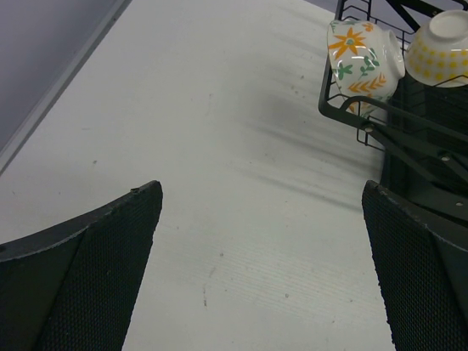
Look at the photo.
If you want to line up with the yellow patterned bowl seen at (453, 51), is it a left or a right move?
I'd say right.
What is the forward (approach-axis) distance from the jaw tips to the flowered bowl seen at (366, 58)? Roughly is fine.
Estimated 8 inches.
What's the remaining forward stroke to the yellow patterned bowl seen at (453, 51)? Roughly is fine.
The yellow patterned bowl seen at (453, 51): 11 inches.
Please say whether the flowered bowl seen at (366, 58) lies to the right of the robot's hand. Answer yes or no.
Yes.
